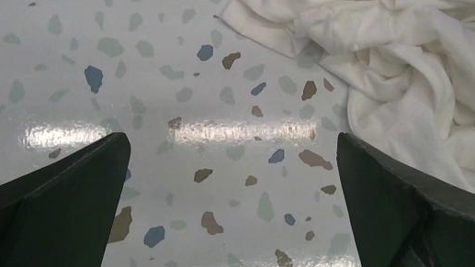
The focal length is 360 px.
I need the approach-axis distance from the fingertips to the white cloth at (430,42). In cm, please. Roughly is fine. Leave out the unit. 14
Which side would I find the white cloth at (430,42) on relative to my fingers, left or right? right
